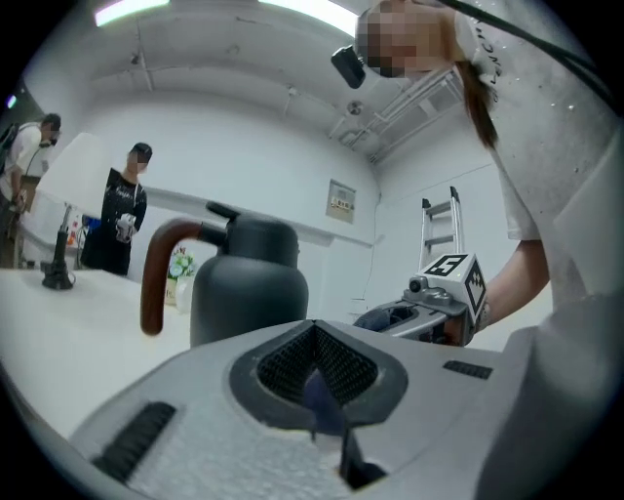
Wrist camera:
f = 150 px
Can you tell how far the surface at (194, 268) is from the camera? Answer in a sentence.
Its depth is about 0.42 meters.
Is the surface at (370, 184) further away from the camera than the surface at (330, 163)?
yes
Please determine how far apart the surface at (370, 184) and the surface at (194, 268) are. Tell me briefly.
Roughly 2.68 meters in a straight line.
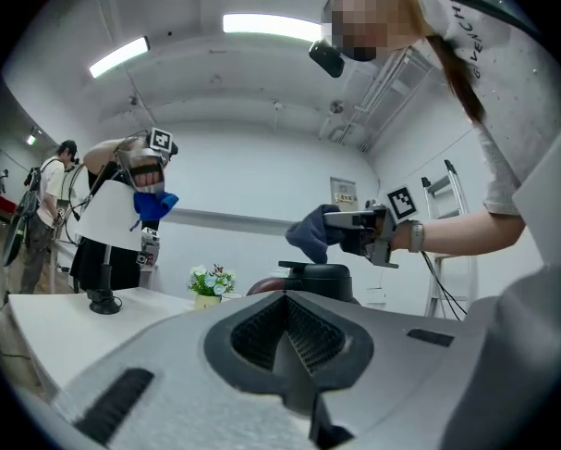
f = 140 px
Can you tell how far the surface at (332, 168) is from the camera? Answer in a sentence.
Its depth is about 2.06 meters.
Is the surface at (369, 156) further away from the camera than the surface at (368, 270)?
yes
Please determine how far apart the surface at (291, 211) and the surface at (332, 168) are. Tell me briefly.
Roughly 1.05 meters in a straight line.
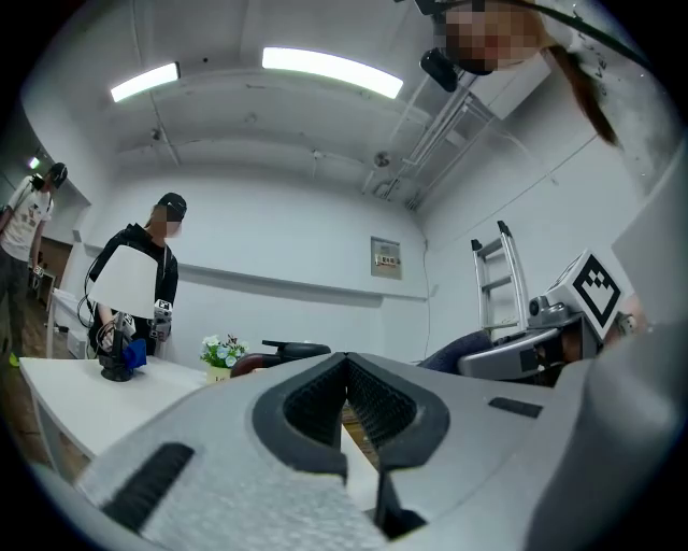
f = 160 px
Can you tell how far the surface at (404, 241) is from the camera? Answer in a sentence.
Its depth is about 2.37 meters.
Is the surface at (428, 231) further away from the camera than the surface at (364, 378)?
yes
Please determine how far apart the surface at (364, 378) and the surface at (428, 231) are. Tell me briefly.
Roughly 2.72 meters in a straight line.
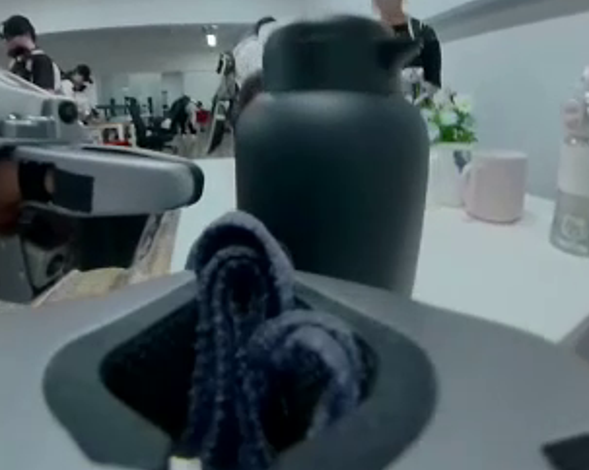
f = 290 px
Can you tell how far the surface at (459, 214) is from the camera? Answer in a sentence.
Its depth is about 0.45 meters.
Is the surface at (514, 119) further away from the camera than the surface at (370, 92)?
yes
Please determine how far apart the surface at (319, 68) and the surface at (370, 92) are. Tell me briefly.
Roughly 0.03 meters in a straight line.
